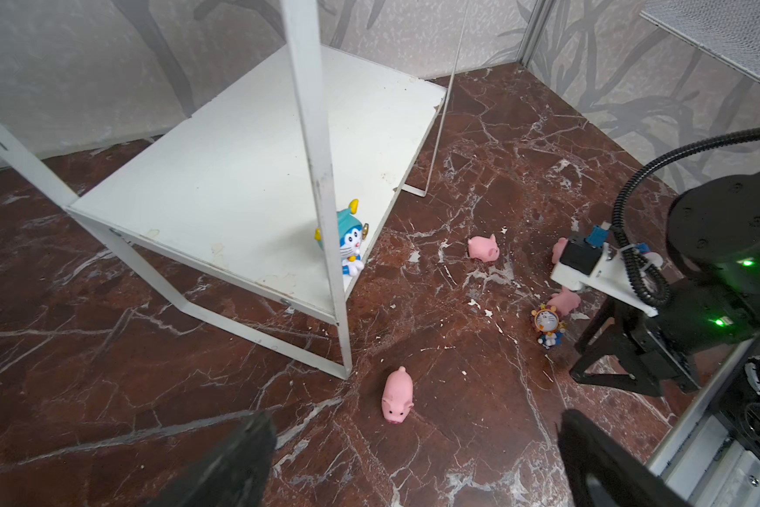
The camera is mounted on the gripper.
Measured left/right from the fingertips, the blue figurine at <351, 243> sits 0.04 metres left.
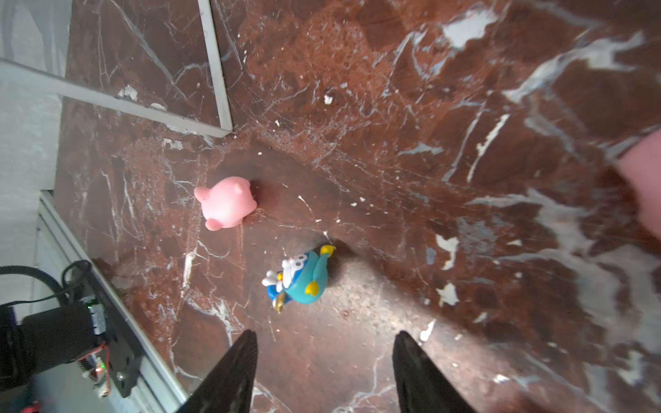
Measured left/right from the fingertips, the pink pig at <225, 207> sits 0.07 metres left.
